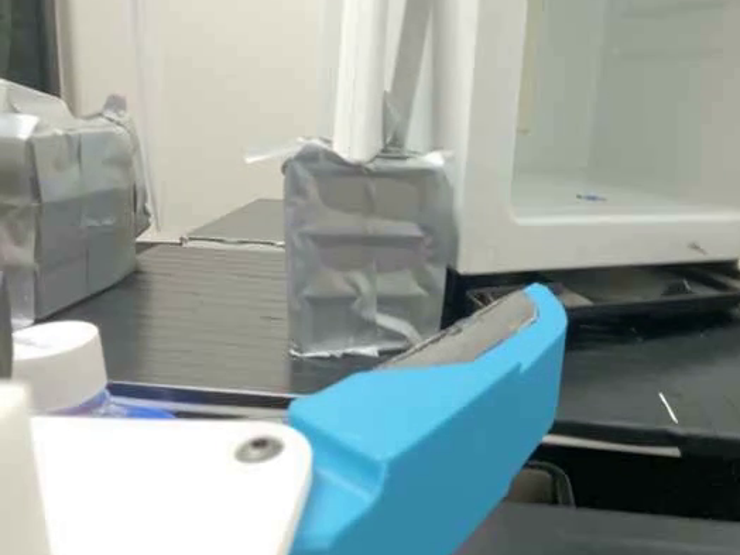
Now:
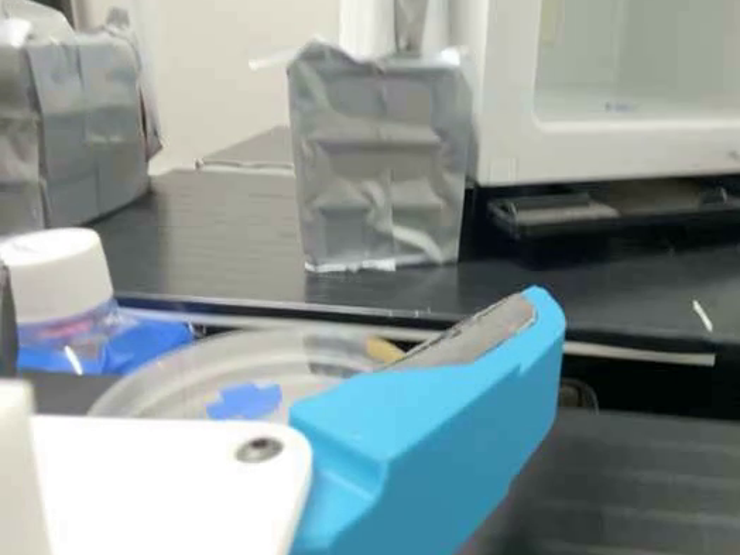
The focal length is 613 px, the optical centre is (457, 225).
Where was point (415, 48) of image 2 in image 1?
[401, 144]
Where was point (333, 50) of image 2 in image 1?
[328, 152]
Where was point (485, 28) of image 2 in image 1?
[466, 133]
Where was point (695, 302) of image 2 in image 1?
[660, 393]
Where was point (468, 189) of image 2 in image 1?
[448, 279]
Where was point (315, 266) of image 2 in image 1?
[300, 352]
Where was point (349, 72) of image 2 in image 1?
[341, 172]
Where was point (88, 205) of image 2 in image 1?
[77, 286]
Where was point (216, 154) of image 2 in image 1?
[201, 229]
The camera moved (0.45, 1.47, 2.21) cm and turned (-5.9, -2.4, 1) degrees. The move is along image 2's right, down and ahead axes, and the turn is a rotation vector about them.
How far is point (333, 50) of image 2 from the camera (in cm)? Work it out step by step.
Same point in image 1: (328, 152)
Lens distortion: small
With the camera's turn undone = (328, 152) rotated by (5.9, 2.4, -1) degrees = (351, 90)
Parallax in y = 90 − 50 = 40 px
Pixels from centre = 90 − 225 = -135 px
Depth = (focal length × move down − pixels from centre × move ahead) ÷ parallax = (613 × 1.47 − (-135) × 2.21) ÷ 40 = (901.11 − (-298.35)) ÷ 40 = 1199.46 ÷ 40 = 30.0 cm
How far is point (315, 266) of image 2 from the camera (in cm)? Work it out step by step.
Same point in image 1: (300, 352)
Lens distortion: small
With the camera's turn undone = (300, 352) rotated by (5.9, 2.4, -1) degrees = (331, 289)
Parallax in y = 289 − 266 = 23 px
Pixels from centre = 289 − 225 = 64 px
Depth = (focal length × move down − pixels from centre × move ahead) ÷ parallax = (613 × 1.47 − 64 × 2.21) ÷ 23 = (901.11 − 141.44) ÷ 23 = 759.67 ÷ 23 = 33.0 cm
